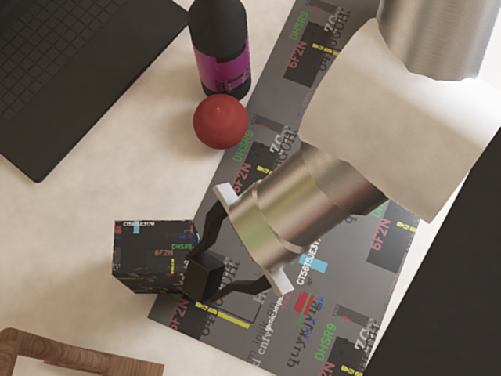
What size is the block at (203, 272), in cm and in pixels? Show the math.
Real size ~ 4.5 cm
Edge pixels: (195, 300), (209, 254)
Apparent size = sqrt((209 - 195)**2 + (300 - 254)**2) = 48 px
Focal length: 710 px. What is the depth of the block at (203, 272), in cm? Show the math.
Distance from the camera = focal length * real size / apparent size = 710 * 4.5 / 48 = 66.6 cm
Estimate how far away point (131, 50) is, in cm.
108.8
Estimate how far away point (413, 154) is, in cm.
48.9
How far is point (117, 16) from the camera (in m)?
1.11
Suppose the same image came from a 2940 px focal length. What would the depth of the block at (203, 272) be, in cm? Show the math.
Distance from the camera = focal length * real size / apparent size = 2940 * 4.5 / 48 = 275.6 cm
